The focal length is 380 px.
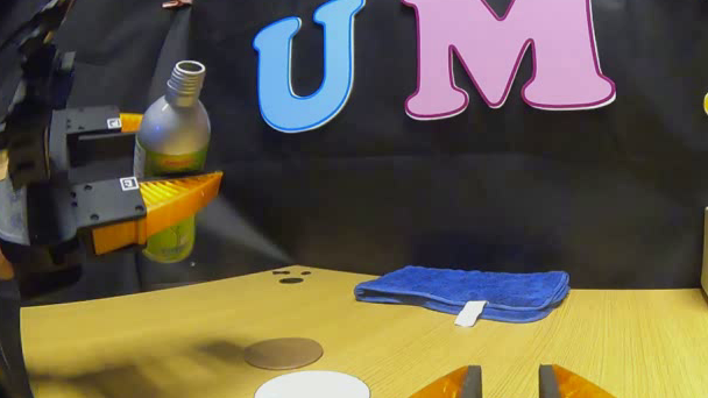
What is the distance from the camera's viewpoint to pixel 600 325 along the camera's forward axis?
382 mm

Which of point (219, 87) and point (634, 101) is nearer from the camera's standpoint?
point (634, 101)

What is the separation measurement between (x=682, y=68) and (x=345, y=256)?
821mm

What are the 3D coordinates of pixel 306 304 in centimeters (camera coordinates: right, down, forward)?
(-9.7, 20.9, 65.6)

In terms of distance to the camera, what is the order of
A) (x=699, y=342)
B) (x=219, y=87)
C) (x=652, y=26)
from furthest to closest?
1. (x=219, y=87)
2. (x=652, y=26)
3. (x=699, y=342)

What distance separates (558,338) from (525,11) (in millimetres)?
588

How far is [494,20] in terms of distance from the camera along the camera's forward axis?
0.55 metres

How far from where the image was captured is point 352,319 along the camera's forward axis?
555 millimetres

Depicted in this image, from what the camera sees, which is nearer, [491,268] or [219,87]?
[491,268]

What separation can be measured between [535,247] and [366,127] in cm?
42.8

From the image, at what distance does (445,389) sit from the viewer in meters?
0.12

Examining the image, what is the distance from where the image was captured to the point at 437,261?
0.73 m

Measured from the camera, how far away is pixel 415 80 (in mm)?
670

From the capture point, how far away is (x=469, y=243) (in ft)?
2.23

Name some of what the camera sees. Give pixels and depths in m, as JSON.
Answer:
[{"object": "round brown coaster", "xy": [282, 354], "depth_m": 0.413}, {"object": "folded blue towel", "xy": [464, 290], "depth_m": 0.586}, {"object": "wooden table", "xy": [693, 384], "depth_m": 0.181}]

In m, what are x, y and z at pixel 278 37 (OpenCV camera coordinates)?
(-0.225, -0.438, 0.849)

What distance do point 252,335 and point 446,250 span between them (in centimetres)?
42.0

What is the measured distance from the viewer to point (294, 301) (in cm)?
67.8
